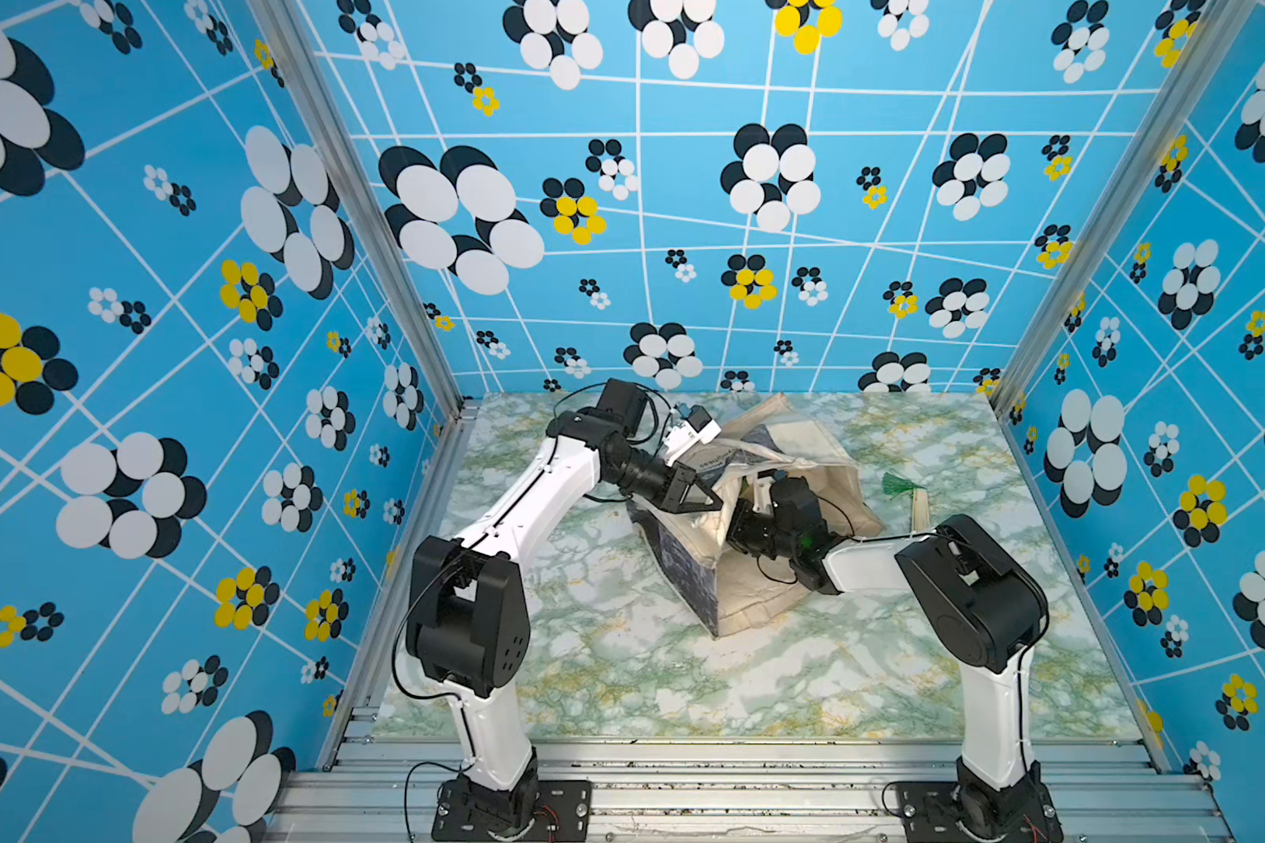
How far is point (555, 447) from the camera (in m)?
0.620
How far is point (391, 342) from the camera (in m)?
1.036
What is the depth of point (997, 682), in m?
0.556
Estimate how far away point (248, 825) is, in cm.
72.0
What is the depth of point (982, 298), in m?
1.071
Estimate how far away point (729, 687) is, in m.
0.859
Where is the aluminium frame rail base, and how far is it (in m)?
(668, 817), 0.763 m
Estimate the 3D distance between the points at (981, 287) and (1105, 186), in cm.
22.3
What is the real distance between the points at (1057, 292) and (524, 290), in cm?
96.6
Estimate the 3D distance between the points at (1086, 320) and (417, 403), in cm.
125.8
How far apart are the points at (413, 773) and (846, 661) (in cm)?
61.6
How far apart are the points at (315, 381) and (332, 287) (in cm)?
14.6
